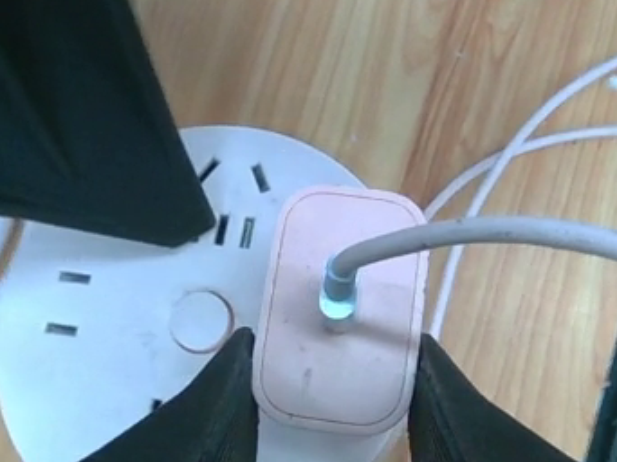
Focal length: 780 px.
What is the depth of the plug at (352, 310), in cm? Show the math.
Physical size ≈ 2.6 cm
Edge pixels: (264, 298), (422, 321)
Apparent size = √((422 - 264)² + (321 - 298)²) = 160 px
Distance = focal length · physical size / apparent size = 780 · 2.6 / 160 = 12.7 cm
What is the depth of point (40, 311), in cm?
18.6
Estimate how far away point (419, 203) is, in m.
0.218
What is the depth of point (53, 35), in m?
0.138
